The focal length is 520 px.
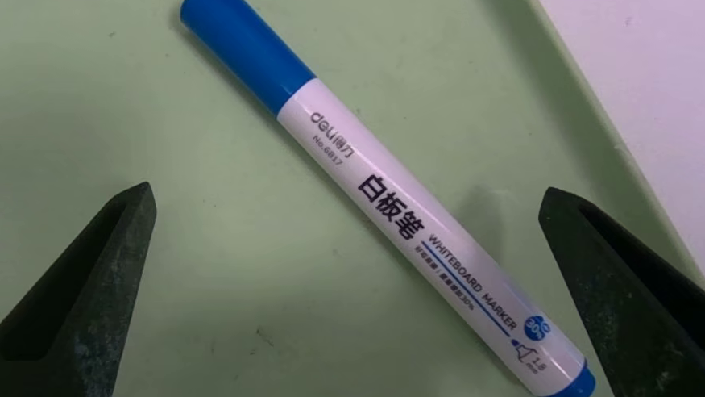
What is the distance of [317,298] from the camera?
0.142 m

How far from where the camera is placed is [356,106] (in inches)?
5.91

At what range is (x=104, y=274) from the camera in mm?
85

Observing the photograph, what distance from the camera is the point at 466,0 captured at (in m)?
0.158

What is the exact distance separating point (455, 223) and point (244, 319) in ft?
0.203

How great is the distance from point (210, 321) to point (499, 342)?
0.076 m

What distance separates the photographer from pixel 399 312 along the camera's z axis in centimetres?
14.5

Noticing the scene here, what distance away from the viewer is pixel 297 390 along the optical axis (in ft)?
0.455

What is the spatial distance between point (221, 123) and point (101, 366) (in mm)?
78

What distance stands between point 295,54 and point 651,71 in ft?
0.354

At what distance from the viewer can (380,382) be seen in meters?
0.142

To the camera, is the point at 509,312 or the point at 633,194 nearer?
the point at 509,312

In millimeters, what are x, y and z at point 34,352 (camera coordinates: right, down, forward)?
(-48, 23, 72)

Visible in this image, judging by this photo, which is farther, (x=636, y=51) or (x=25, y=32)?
(x=636, y=51)

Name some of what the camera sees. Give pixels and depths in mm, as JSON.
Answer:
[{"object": "marker", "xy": [427, 223], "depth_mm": 132}]

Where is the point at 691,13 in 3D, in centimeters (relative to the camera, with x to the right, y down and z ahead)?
(10.3, -5.6, 16.9)

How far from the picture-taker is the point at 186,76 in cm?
14.5
